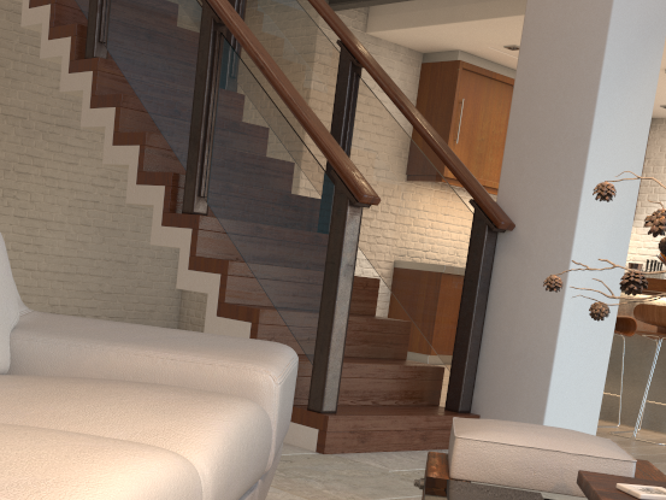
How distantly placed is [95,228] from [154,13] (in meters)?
4.58

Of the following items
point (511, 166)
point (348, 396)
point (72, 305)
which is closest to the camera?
point (348, 396)

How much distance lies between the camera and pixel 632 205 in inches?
196

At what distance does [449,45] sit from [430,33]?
0.42 m

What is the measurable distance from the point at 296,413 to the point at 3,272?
1.93 metres

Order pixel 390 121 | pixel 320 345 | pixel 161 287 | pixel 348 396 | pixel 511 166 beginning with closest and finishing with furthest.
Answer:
pixel 320 345
pixel 348 396
pixel 511 166
pixel 390 121
pixel 161 287

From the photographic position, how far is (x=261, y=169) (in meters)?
4.74

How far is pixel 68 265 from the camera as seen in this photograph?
9.54 meters

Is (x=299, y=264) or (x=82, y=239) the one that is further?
(x=82, y=239)

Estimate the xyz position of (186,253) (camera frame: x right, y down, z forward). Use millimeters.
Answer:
(-692, 18, 5007)

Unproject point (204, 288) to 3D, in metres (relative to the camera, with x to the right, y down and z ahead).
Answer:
(-0.59, 0.18, 4.88)

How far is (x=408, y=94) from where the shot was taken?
10.2 m

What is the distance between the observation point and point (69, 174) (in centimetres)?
951

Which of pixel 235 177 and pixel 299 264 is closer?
pixel 299 264

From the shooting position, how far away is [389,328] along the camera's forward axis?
5.17m

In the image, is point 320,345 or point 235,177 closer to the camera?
point 320,345

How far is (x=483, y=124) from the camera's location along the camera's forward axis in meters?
10.3

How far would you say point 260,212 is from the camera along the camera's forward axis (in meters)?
4.72

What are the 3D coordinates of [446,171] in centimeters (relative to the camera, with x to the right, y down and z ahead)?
(102, -68, 997)

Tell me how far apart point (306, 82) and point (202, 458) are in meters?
4.30

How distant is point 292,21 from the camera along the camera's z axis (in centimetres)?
607

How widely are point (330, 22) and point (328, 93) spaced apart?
348 mm

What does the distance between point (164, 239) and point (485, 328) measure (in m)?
1.59
